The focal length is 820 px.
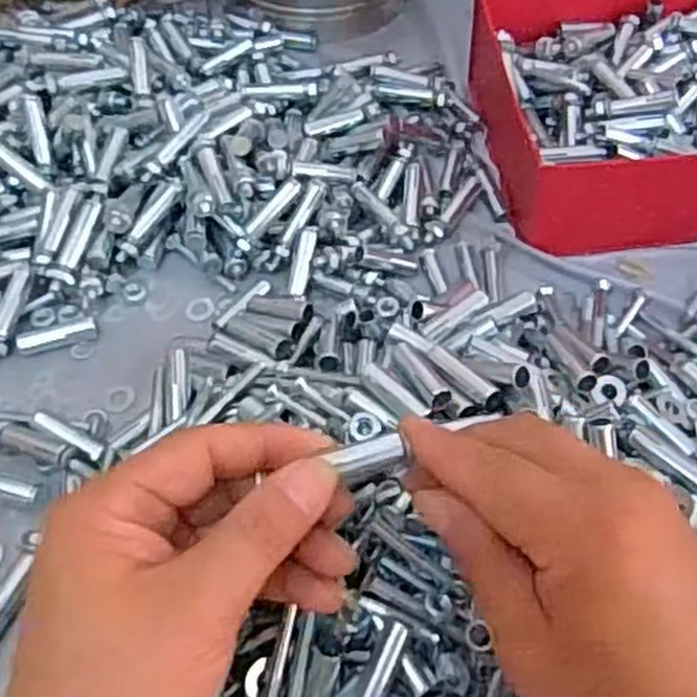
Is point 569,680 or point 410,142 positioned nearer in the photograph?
point 569,680

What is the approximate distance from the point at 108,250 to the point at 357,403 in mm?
192

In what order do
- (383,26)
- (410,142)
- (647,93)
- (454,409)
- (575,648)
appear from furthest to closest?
(383,26)
(410,142)
(647,93)
(454,409)
(575,648)

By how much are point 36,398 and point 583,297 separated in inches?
11.90

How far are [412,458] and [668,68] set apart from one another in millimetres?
350

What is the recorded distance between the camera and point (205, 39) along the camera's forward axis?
597 mm

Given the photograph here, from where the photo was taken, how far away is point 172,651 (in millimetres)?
257

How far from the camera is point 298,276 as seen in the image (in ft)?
1.538

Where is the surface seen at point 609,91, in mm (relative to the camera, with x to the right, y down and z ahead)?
(165, -162, 490)

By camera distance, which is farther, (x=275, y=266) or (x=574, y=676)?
(x=275, y=266)

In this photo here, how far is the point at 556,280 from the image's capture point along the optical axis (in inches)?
18.75

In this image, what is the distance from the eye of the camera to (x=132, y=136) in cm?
52.3

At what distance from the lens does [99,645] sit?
25.6 centimetres

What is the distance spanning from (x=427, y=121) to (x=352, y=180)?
0.088m

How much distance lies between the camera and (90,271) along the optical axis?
1.568 ft

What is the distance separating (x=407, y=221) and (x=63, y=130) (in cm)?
22.0

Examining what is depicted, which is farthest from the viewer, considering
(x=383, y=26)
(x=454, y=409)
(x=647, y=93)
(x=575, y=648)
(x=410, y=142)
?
(x=383, y=26)

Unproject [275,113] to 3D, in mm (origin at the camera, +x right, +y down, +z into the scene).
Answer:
(-47, -156, 539)

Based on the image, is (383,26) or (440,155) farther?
(383,26)

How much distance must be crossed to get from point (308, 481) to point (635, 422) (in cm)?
17.8

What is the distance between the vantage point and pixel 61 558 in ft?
0.884

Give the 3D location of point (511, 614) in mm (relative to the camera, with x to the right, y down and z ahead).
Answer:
(52, 84, 267)

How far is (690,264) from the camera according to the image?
1.566ft
